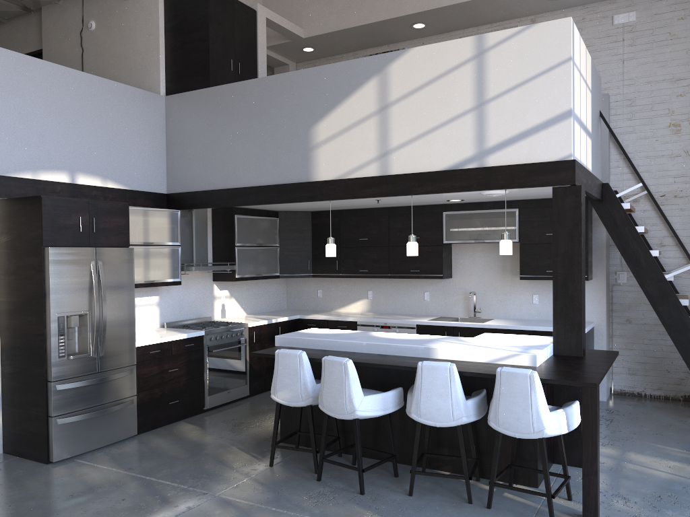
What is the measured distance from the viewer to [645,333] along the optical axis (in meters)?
6.84

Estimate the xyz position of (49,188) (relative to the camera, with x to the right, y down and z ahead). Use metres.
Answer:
(-2.72, -0.73, 5.50)

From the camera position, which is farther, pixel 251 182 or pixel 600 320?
pixel 600 320

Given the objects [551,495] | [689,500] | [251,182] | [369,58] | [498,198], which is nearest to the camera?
[551,495]

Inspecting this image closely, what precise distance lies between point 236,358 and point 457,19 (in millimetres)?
4960

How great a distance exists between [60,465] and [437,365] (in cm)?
318

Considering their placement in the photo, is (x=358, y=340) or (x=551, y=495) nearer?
(x=551, y=495)

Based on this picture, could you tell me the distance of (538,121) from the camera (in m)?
4.75

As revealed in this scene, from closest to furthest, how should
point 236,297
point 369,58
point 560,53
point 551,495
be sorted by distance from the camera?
point 551,495, point 560,53, point 369,58, point 236,297

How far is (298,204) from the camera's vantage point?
7.17 meters

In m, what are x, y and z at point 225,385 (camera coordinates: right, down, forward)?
(-1.33, 1.31, 6.66)

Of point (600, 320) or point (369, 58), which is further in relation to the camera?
point (600, 320)

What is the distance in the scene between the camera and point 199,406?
631 cm

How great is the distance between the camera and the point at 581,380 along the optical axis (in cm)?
376

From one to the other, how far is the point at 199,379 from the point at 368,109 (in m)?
3.27

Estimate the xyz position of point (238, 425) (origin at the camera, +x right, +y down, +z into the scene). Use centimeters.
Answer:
(-105, 156, 593)

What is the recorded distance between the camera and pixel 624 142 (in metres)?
6.91

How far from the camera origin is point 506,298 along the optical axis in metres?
7.23

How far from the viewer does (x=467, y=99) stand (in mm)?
5022

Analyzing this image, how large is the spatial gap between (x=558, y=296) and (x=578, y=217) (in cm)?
64

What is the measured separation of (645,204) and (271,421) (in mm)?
4819

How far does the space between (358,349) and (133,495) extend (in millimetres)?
1990

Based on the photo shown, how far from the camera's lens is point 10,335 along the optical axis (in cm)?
506
